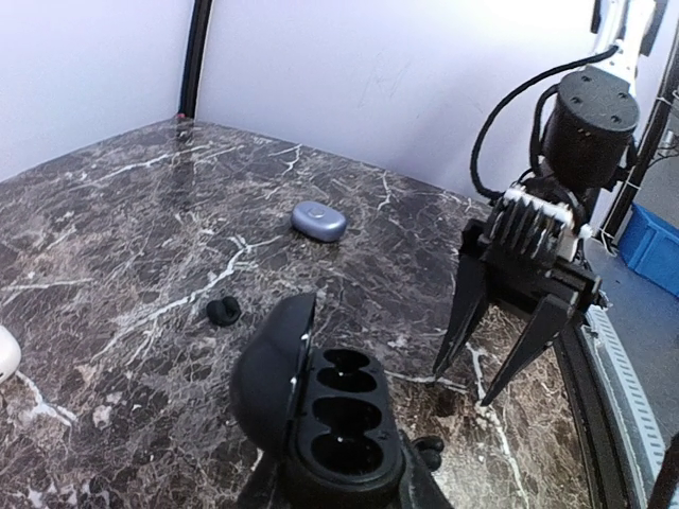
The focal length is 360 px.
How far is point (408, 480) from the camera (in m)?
0.066
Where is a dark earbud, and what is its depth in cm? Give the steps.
Position in the image: (223, 312)
Edges: (220, 300), (228, 325)
Apparent size = sqrt((228 - 220)**2 + (325 - 300)**2) = 26 px
Actual size ~ 1.9 cm
Depth = focal length * actual size / apparent size = 360 * 1.9 / 26 = 26.3 cm
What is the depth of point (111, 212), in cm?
34.8
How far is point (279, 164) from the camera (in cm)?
56.8
